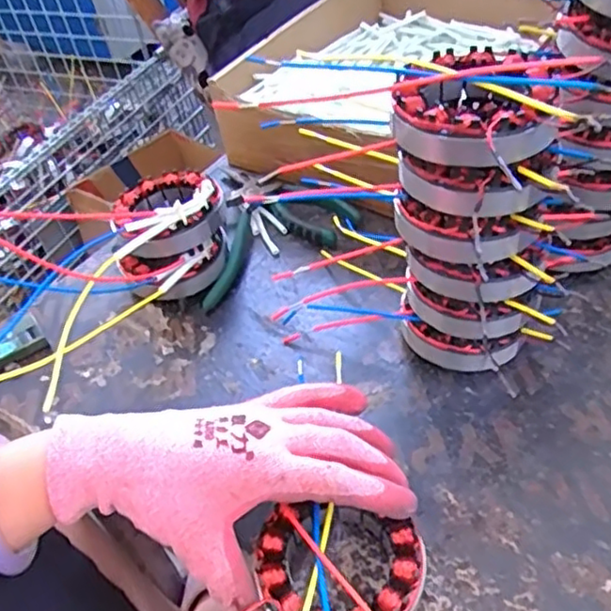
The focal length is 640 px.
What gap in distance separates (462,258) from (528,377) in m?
0.118

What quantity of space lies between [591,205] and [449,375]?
15.2cm

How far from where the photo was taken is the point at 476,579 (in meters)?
0.347

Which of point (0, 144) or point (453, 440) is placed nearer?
point (453, 440)

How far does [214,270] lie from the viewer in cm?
50.9

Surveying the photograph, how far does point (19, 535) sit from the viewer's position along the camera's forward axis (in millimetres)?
320

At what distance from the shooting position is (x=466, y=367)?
0.437 m

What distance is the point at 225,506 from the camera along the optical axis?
321 millimetres

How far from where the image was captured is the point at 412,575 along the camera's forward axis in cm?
32.4

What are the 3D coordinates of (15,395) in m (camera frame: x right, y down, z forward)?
(-0.206, 0.064, 0.465)

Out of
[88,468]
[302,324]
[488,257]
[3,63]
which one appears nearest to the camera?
[88,468]

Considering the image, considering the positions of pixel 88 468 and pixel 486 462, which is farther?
pixel 486 462

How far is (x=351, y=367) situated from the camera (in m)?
0.455

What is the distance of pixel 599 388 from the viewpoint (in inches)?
16.57

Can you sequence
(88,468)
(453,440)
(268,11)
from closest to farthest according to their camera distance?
(88,468), (453,440), (268,11)

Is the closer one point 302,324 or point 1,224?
point 302,324

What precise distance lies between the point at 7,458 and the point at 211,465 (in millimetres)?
98

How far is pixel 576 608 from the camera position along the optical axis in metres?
0.332

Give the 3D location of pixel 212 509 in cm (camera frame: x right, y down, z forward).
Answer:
(-4.5, 10.0, 32.0)

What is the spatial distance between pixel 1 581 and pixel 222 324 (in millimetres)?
225

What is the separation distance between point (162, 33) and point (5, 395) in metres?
0.795

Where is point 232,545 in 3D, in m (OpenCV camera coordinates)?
(-0.036, 0.118, 0.322)
